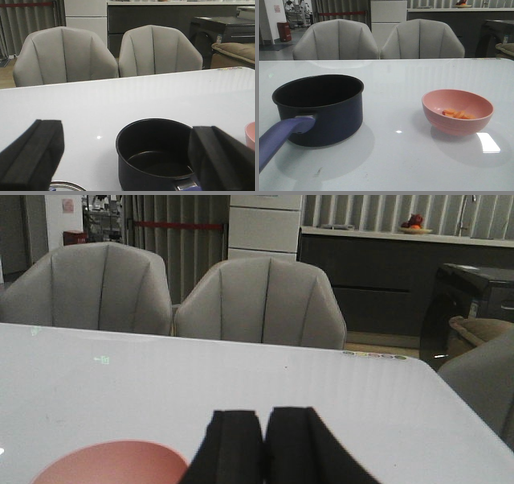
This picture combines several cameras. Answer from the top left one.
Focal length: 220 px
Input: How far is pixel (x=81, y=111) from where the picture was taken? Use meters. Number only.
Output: 0.698
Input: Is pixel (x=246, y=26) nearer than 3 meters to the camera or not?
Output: yes
